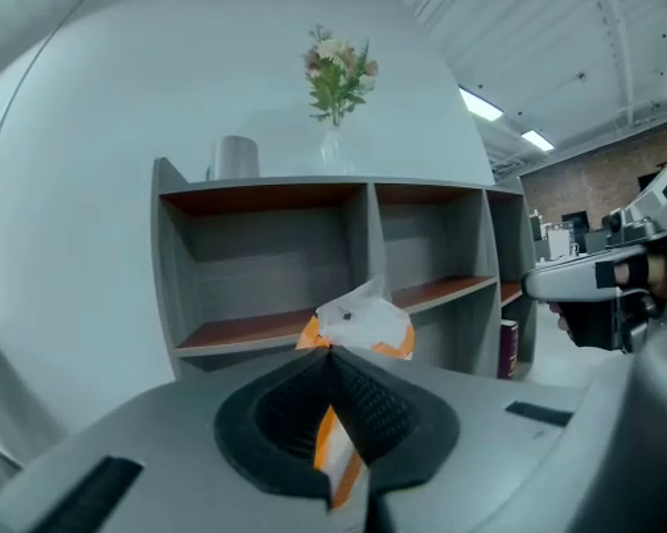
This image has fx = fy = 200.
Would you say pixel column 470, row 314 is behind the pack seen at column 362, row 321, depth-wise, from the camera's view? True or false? true
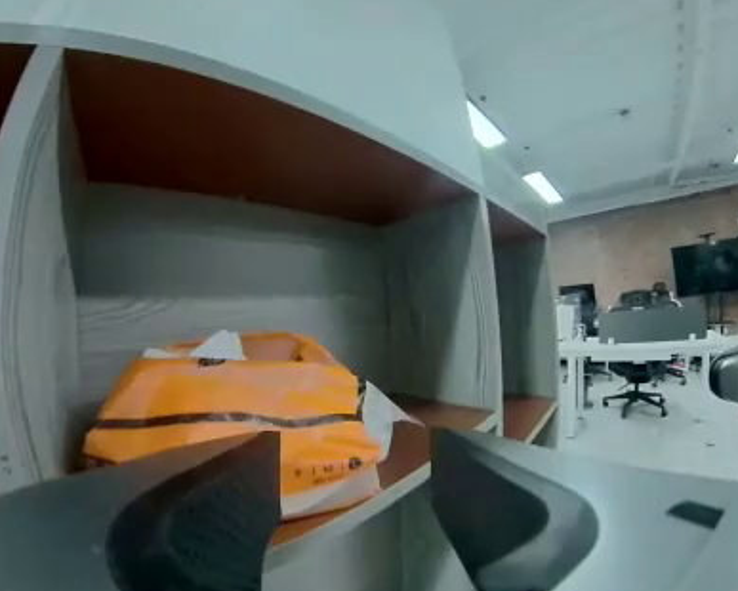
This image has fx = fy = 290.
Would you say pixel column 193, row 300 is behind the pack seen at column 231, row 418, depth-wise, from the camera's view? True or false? true
